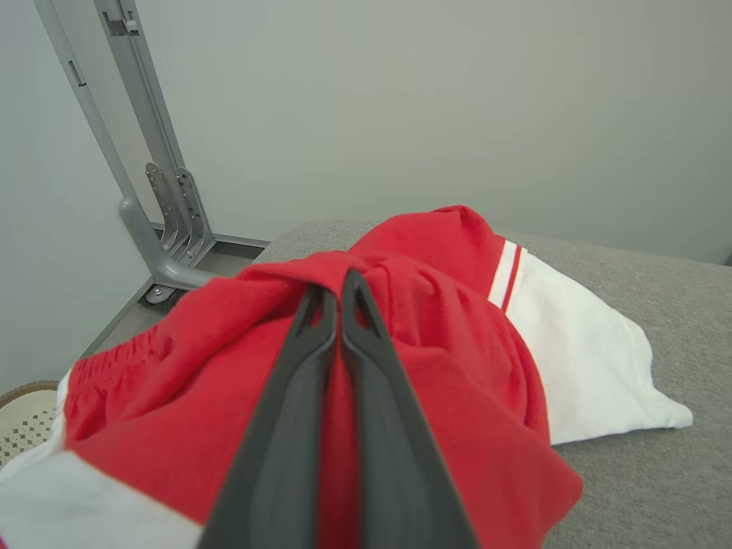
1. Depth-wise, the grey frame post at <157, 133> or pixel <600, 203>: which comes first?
pixel <600, 203>
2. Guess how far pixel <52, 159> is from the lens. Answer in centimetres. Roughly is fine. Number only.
45
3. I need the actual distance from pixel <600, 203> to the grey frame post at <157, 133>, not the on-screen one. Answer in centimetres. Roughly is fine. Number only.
74
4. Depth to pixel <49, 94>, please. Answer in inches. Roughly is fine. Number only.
17
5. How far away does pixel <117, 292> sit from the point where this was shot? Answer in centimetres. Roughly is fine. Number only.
61
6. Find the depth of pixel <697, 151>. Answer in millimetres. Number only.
485
